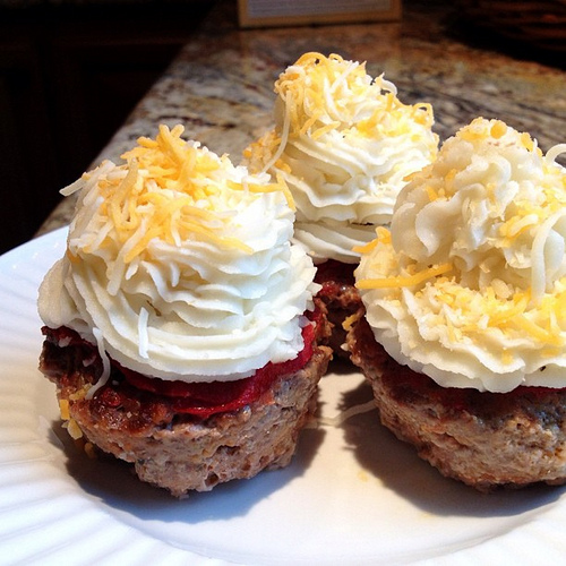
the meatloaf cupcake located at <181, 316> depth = 11.1 inches
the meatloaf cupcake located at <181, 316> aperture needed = 2.6 inches
